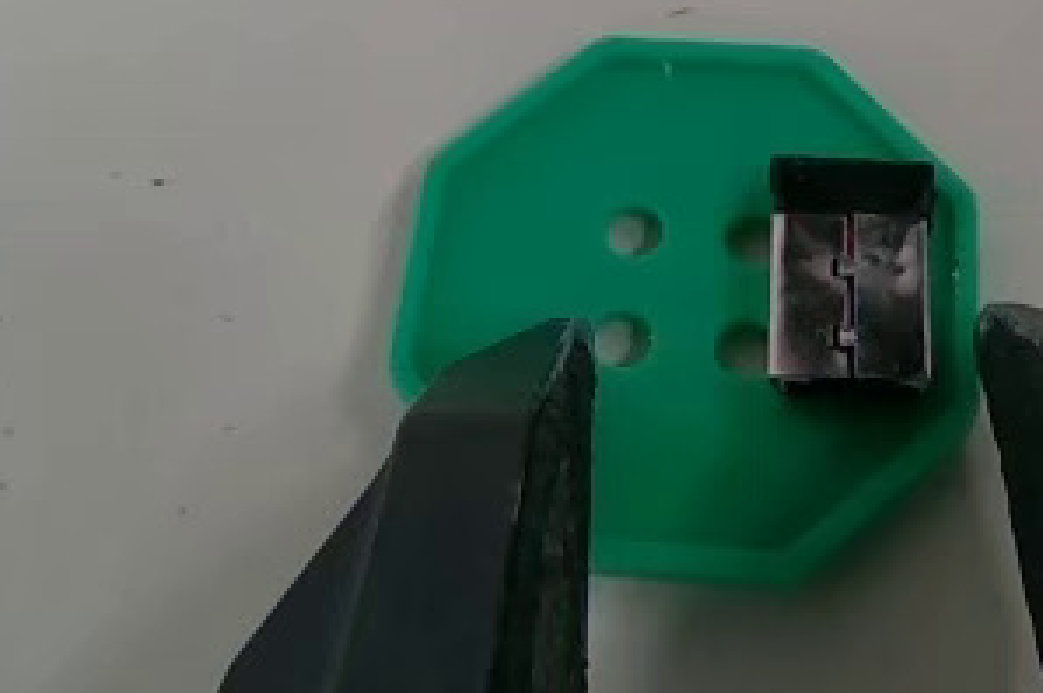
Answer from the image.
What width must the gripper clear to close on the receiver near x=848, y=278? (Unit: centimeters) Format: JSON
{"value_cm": 1.3}
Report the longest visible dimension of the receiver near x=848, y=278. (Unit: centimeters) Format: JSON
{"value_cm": 1.8}
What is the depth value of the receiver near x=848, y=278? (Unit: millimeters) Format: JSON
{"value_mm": 109}
